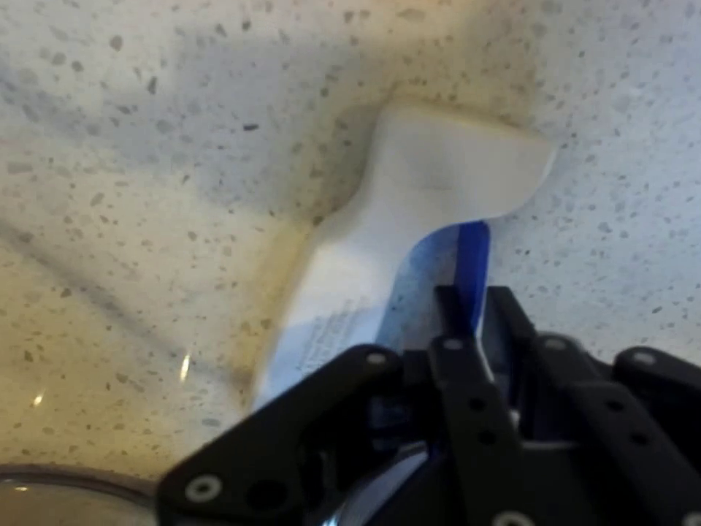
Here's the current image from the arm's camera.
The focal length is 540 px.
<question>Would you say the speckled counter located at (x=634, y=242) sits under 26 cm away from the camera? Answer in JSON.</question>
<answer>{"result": true}</answer>
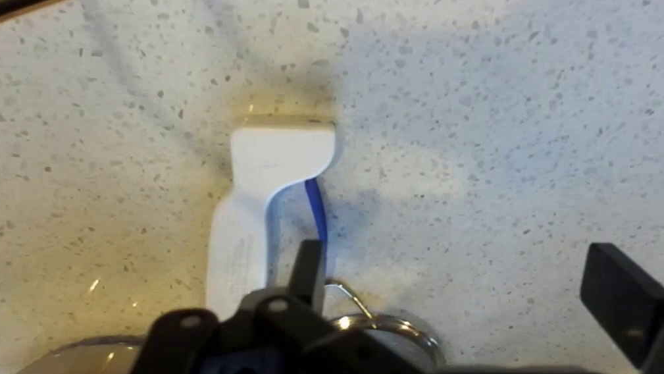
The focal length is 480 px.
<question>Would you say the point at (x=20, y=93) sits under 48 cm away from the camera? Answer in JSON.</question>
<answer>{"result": true}</answer>
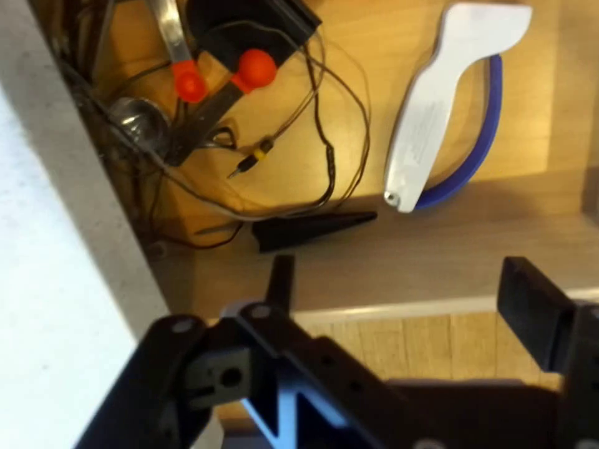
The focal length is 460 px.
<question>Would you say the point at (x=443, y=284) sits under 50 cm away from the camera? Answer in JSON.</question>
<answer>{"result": true}</answer>
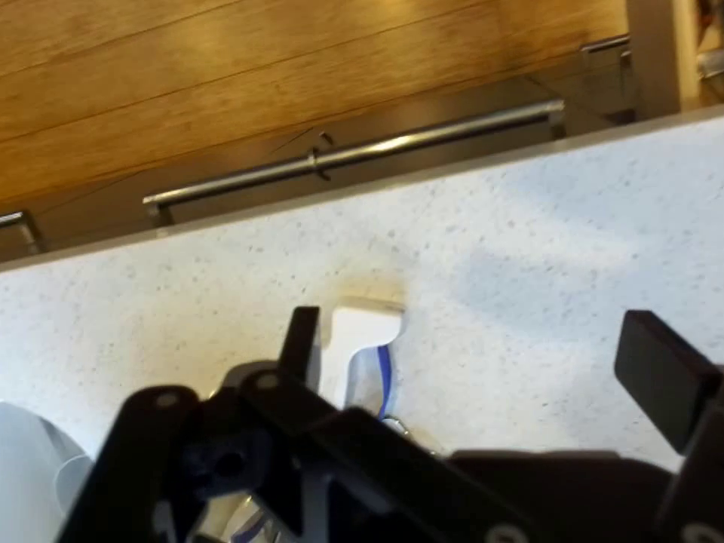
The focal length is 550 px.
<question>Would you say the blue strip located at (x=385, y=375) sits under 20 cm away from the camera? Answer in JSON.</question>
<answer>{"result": false}</answer>
